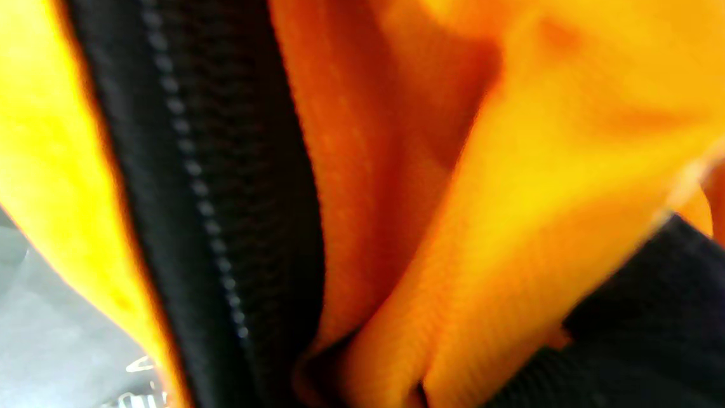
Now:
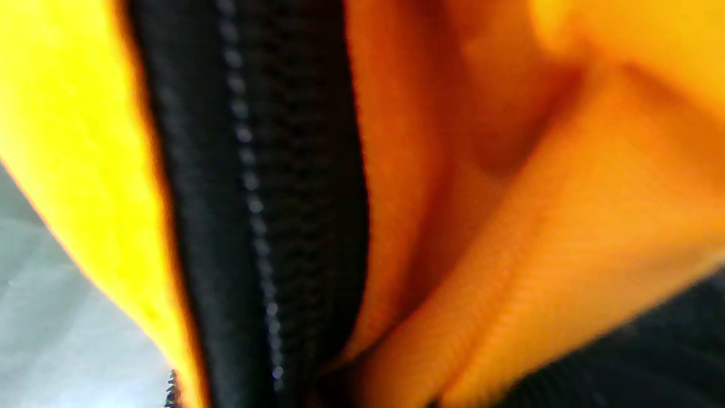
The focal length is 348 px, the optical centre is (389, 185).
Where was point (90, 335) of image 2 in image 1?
[9, 335]
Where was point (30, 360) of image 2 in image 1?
out of view
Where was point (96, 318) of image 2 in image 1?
[16, 316]
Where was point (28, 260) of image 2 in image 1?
out of view
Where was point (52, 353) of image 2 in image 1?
out of view
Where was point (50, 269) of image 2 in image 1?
out of view
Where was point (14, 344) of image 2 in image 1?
out of view
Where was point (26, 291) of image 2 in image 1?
out of view
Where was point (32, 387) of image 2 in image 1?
out of view
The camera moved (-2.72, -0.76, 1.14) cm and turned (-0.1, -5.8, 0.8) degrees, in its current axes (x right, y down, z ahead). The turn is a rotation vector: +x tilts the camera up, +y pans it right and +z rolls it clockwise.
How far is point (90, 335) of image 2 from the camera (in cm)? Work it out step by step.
In image 1: (9, 335)
Lens distortion: too large to triangulate
Depth by eye ≈ 45.9 cm
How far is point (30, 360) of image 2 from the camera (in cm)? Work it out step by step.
In image 1: out of view, so can't triangulate
Depth by eye ≈ 42.4 cm
